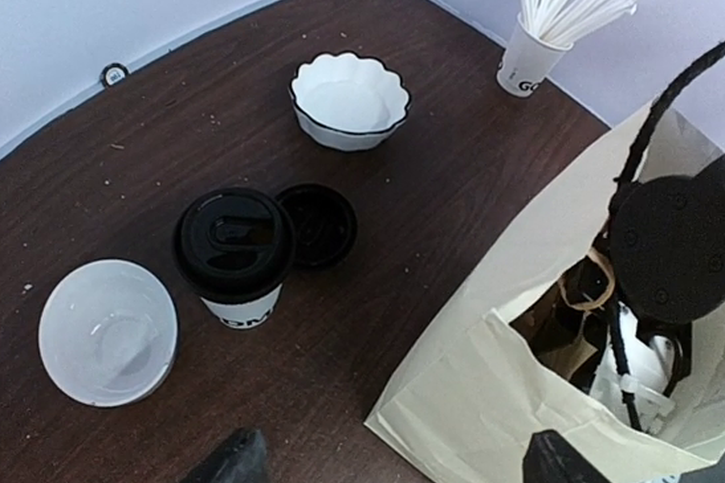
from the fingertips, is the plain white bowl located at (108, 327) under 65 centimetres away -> yep
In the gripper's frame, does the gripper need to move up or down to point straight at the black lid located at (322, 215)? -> down
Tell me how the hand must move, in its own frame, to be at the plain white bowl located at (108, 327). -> left 24.4 centimetres; down 12.4 centimetres; forward 19.0 centimetres
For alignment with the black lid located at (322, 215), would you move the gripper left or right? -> left
